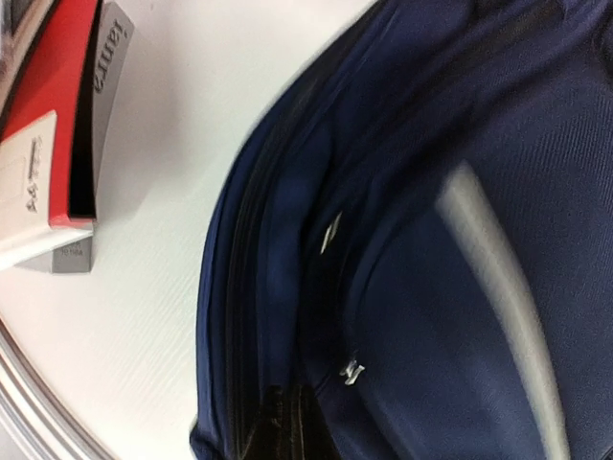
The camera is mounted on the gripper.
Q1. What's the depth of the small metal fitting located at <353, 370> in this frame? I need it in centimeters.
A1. 18.5 centimeters

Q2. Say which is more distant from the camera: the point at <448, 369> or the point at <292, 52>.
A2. the point at <292, 52>

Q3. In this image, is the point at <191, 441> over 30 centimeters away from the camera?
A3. no

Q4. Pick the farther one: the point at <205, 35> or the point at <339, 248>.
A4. the point at <205, 35>

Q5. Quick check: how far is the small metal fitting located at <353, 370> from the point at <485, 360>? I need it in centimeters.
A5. 8.5 centimeters

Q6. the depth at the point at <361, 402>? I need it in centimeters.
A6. 18.1 centimeters

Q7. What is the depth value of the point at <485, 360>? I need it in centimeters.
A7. 17.4 centimeters

